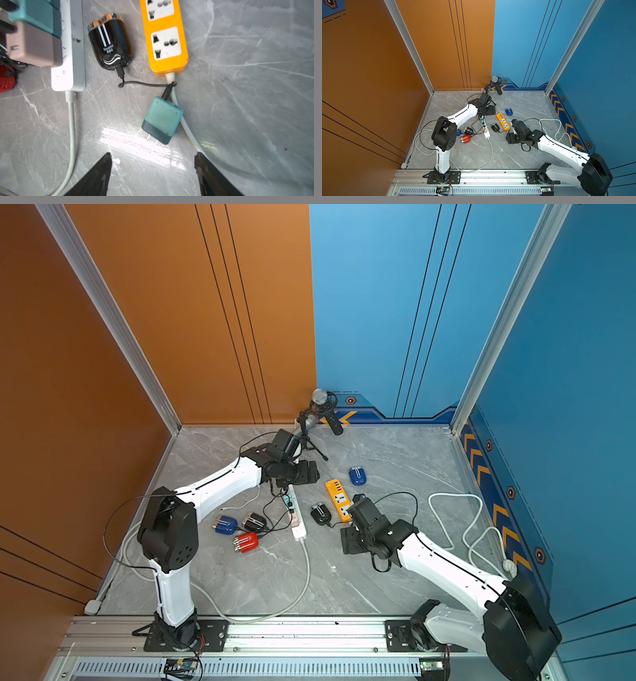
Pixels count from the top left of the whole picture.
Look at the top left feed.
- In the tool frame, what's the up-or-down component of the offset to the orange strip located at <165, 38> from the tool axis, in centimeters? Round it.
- 9 cm up.
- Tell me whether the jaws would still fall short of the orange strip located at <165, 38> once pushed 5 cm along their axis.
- Yes.
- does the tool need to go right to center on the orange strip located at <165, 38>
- Yes.
